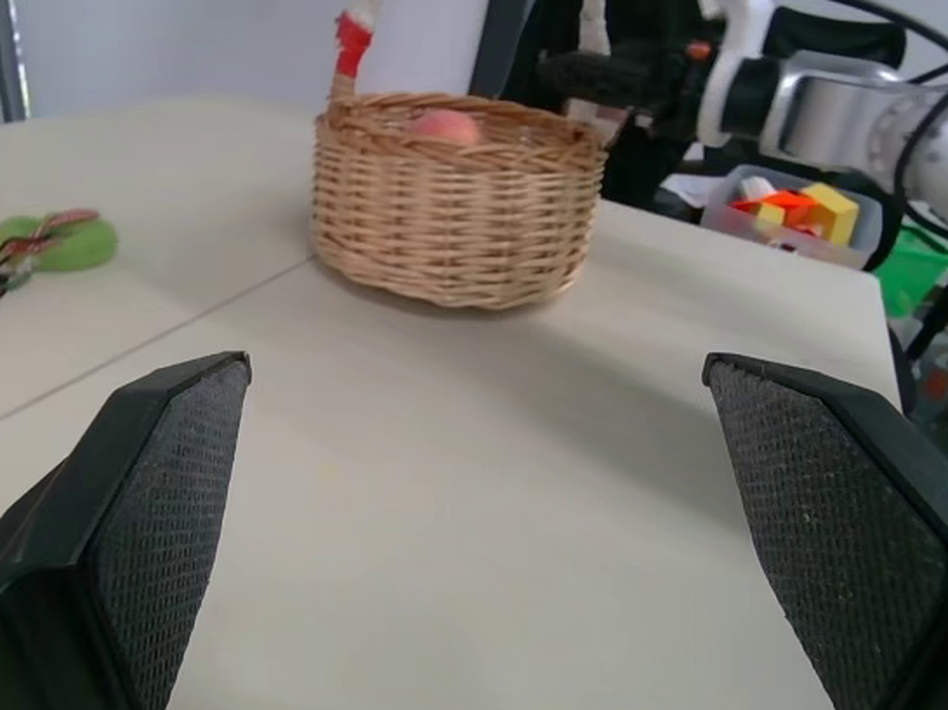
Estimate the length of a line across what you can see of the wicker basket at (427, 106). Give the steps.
Actual span ≈ 17.0 cm
Edge pixels: (334, 87), (600, 142)
Apparent span = √((600 − 334)² + (142 − 87)²) = 272 px
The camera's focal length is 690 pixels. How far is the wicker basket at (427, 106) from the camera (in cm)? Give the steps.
Depth = focal length × actual span ÷ apparent span = 690 × 17.0 ÷ 272 = 43.1 cm
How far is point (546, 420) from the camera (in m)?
0.34
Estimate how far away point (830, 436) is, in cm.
7.3
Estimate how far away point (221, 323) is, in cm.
38.6
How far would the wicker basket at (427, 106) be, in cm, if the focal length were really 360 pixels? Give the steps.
Depth = focal length × actual span ÷ apparent span = 360 × 17.0 ÷ 272 = 22.5 cm
